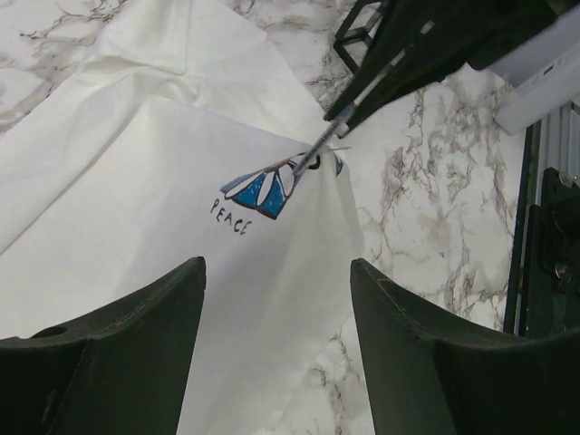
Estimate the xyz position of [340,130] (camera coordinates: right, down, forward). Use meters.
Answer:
(0.023, -0.044, 0.171)

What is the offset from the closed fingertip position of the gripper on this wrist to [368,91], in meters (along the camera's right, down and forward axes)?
(0.041, -0.078, 0.011)

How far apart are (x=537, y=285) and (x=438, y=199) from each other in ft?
0.61

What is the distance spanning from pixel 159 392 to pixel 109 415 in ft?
0.09

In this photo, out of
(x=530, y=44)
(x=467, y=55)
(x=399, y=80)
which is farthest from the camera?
(x=530, y=44)

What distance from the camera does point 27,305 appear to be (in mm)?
270

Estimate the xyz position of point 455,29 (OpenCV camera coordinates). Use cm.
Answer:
(6.3, -7.4, 13.5)

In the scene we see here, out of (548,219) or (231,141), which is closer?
(231,141)

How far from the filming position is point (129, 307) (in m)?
0.09

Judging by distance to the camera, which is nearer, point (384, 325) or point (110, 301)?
point (384, 325)

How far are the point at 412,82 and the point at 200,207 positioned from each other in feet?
0.77

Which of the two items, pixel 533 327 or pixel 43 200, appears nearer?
pixel 43 200

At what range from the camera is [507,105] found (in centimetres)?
57.4

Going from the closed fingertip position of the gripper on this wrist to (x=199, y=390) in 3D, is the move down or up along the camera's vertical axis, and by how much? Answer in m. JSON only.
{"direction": "down", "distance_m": 0.120}

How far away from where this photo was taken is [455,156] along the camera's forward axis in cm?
52.0

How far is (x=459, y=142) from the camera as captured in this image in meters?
0.53

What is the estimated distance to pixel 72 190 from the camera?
31.1 cm

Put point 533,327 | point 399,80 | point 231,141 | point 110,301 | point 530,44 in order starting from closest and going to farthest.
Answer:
1. point 399,80
2. point 110,301
3. point 231,141
4. point 533,327
5. point 530,44

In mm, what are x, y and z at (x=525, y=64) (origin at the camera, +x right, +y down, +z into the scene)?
(444, -299, 669)

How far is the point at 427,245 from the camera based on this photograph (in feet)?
1.44

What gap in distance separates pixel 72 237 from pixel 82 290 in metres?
0.05

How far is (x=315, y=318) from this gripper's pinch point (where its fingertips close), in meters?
0.21

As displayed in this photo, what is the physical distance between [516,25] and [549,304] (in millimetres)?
456

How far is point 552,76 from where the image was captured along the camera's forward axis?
0.51 meters

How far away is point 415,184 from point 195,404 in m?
0.36

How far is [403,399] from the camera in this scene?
81 mm

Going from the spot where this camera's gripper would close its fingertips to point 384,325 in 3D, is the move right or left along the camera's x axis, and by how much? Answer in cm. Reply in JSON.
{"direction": "right", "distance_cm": 3.2}
